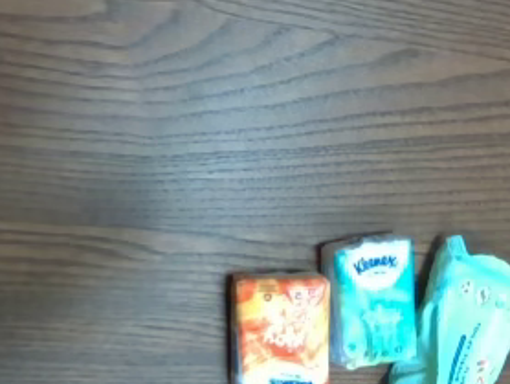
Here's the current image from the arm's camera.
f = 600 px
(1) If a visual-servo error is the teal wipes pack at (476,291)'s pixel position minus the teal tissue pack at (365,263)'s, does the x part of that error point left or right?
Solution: right
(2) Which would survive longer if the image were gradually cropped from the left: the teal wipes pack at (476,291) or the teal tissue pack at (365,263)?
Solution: the teal wipes pack
